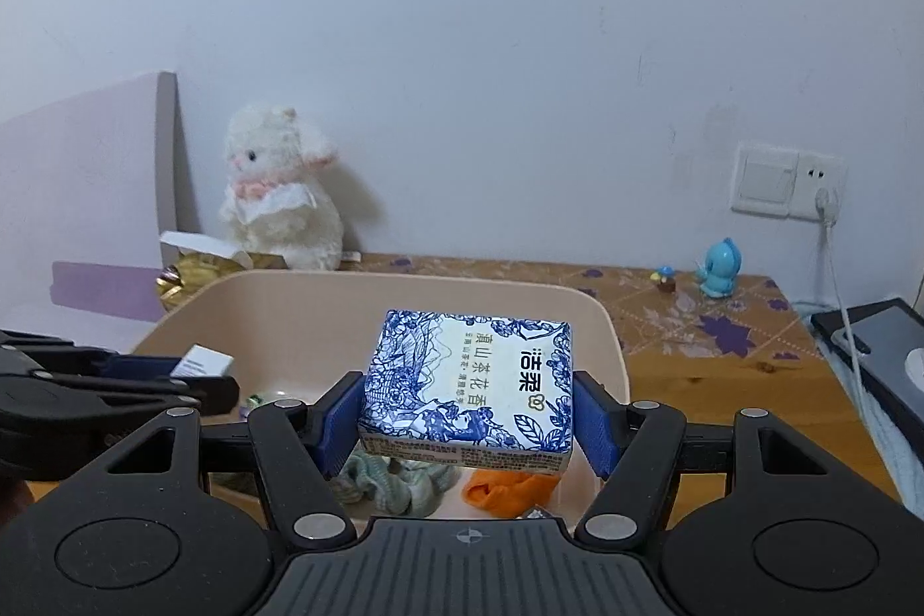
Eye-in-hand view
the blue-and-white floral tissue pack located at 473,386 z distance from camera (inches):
4.9
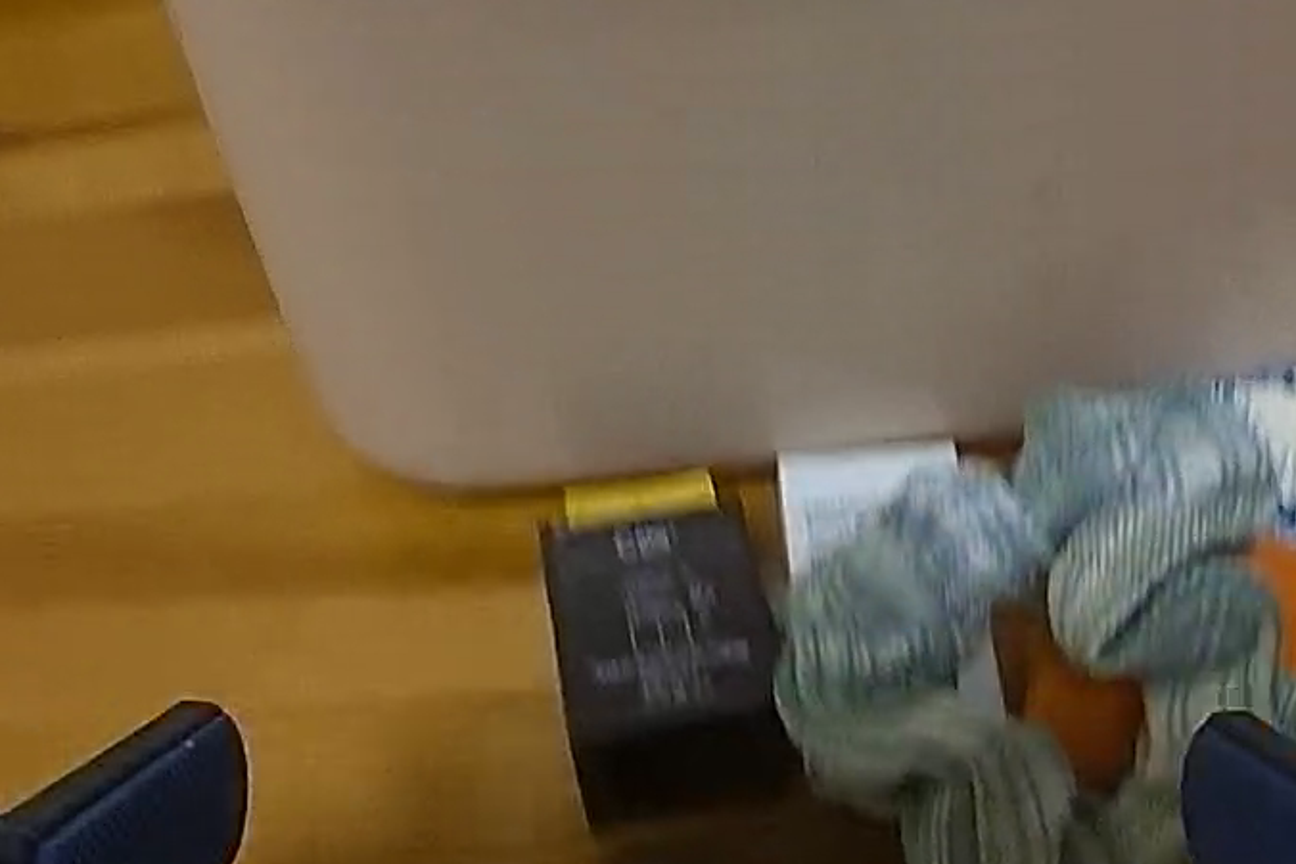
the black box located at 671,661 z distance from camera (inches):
7.8
